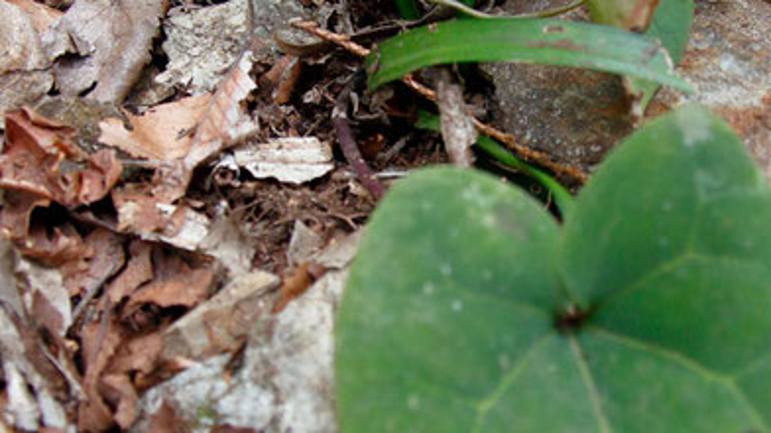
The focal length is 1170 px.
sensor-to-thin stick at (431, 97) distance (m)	0.250
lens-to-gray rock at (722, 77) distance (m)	0.251
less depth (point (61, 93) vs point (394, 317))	point (394, 317)
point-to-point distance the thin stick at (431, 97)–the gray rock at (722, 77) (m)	0.063
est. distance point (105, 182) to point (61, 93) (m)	0.034
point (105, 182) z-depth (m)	0.233
